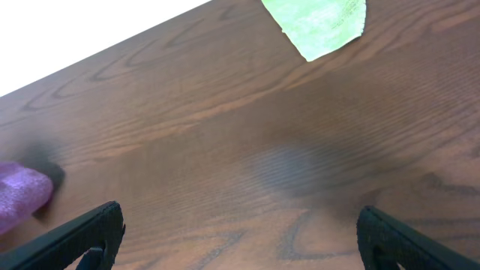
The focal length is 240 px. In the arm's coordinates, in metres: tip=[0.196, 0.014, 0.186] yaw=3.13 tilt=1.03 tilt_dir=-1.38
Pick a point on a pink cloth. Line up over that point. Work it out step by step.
Pink cloth: pixel (25, 184)
Where the gripper would land: (300, 264)
Gap right in the picture ≈ -0.399 m
Gap up in the picture ≈ 0.112 m
Picture right, in the arm's axes = (cos(yaw), sin(yaw)) = (cos(3.13), sin(3.13)) = (-1.000, 0.012)
Picture up, in the arm's axes = (-sin(yaw), cos(yaw)) = (-0.012, -1.000)
Move = gap right · picture right + gap up · picture up = -0.399 · (-1.000, 0.012) + 0.112 · (-0.012, -1.000) = (0.398, -0.117) m
Target = tip + move = (0.196, 0.014) + (0.398, -0.117) = (0.594, -0.103) m
Distance to move = √(0.398² + (-0.117)²) = 0.415 m
Lined up before the move (within 0.02 m)? 0.415 ≥ 0.02, so no
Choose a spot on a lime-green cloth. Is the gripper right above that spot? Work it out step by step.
Lime-green cloth: pixel (320, 23)
Where the gripper would land: (300, 264)
Gap right in the picture ≈ 0.083 m
Gap up in the picture ≈ 0.358 m
Picture right, in the arm's axes = (cos(yaw), sin(yaw)) = (cos(3.13), sin(3.13)) = (-1.000, 0.012)
Picture up, in the arm's axes = (-sin(yaw), cos(yaw)) = (-0.012, -1.000)
Move = gap right · picture right + gap up · picture up = 0.083 · (-1.000, 0.012) + 0.358 · (-0.012, -1.000) = (-0.087, -0.357) m
Target = tip + move = (0.196, 0.014) + (-0.087, -0.357) = (0.109, -0.343) m
Distance to move = √((-0.087)² + (-0.357)²) = 0.367 m
Lined up (within 0.02 m)? 0.367 ≥ 0.02, so no
